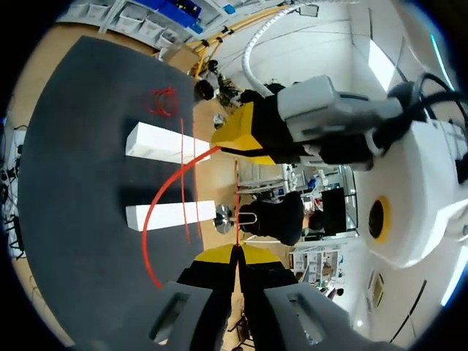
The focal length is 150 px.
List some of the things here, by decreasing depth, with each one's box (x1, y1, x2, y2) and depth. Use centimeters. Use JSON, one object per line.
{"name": "black monitor", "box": [322, 188, 347, 235], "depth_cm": 181.8}
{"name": "cardboard box", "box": [162, 45, 200, 73], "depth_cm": 112.5}
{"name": "white rectangular block", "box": [126, 200, 216, 231], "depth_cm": 35.9}
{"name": "white rectangular block", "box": [126, 122, 210, 164], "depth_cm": 34.8}

